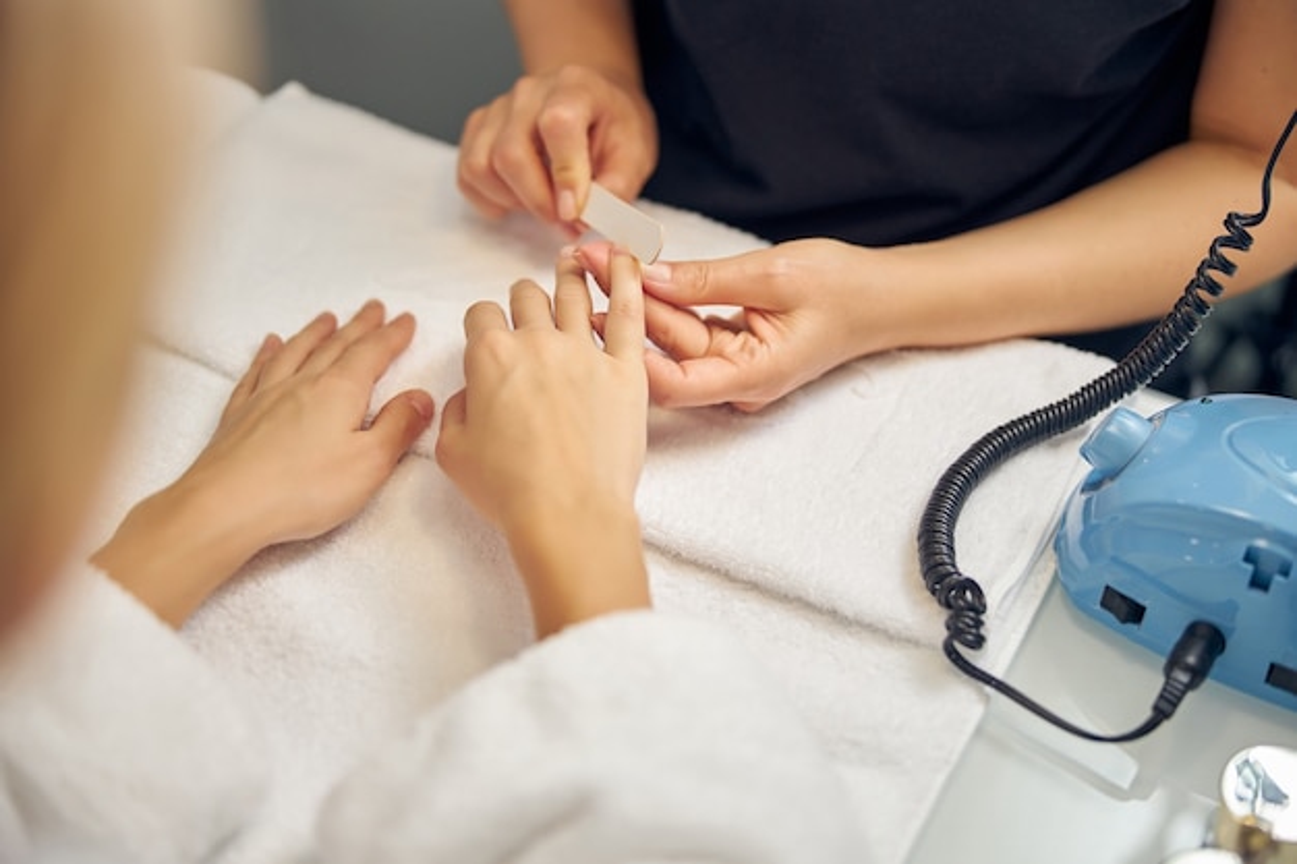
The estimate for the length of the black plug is 2.0 in.
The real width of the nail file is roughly 0.9 in.
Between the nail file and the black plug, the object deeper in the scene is the nail file.
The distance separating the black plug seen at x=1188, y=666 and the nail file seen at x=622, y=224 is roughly 15.5 in.
